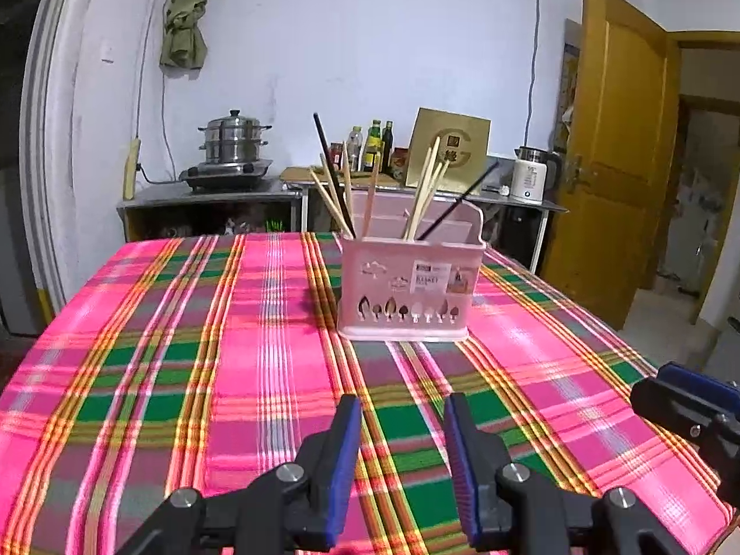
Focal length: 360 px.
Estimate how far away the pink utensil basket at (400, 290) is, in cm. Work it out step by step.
Physical size ≈ 14.0 cm
Opposite edges: (341, 265), (479, 270)
Apparent size = √((479 - 341)² + (270 - 265)²) = 138 px
Depth = focal length × physical size / apparent size = 360 × 14.0 / 138 = 36.5 cm
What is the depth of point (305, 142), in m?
1.51
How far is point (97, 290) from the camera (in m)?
0.39
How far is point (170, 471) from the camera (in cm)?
19.5
